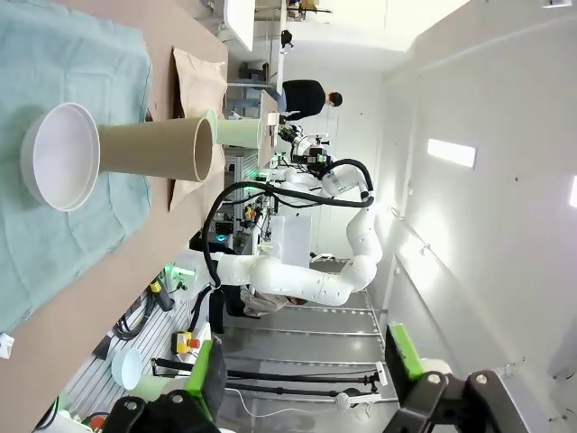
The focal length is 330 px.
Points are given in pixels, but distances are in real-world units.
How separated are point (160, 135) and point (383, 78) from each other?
587.3 centimetres

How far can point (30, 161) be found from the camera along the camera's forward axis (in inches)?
10.27

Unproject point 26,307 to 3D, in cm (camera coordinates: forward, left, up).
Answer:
(29.3, 30.4, -9.9)

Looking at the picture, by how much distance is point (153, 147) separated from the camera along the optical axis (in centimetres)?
39.7

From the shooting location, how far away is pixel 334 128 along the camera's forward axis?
5.657 m

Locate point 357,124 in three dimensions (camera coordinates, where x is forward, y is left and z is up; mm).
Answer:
(5648, -1339, 1798)

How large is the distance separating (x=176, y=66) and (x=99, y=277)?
1.638 feet

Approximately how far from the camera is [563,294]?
1701 mm

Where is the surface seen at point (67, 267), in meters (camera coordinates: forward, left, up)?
(0.377, 0.296, -0.060)

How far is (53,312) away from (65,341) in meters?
0.057

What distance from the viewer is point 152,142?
0.396m

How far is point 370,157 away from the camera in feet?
19.045

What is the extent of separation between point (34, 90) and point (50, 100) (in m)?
0.031

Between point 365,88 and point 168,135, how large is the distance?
5771 millimetres

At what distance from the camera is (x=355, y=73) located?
529.8cm

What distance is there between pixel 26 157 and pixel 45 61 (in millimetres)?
127

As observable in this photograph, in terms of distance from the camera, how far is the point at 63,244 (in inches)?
14.51

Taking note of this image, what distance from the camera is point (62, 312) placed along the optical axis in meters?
0.389
